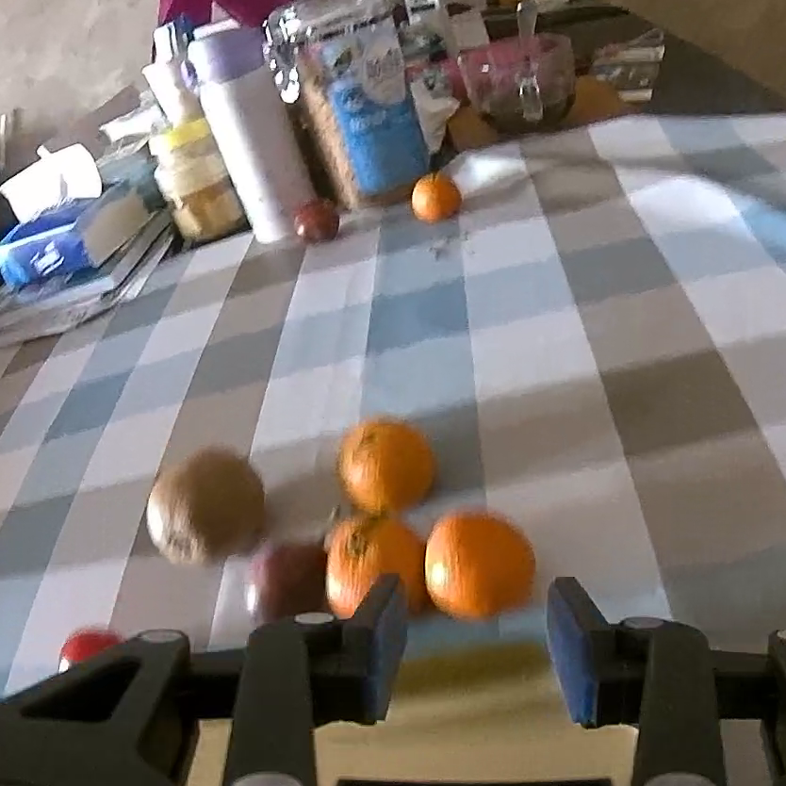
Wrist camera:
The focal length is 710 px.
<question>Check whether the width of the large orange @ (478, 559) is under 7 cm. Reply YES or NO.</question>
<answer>YES</answer>
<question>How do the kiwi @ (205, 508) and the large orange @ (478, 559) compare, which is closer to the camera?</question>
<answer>the large orange</answer>
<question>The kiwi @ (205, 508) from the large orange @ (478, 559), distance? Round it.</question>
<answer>13 cm</answer>
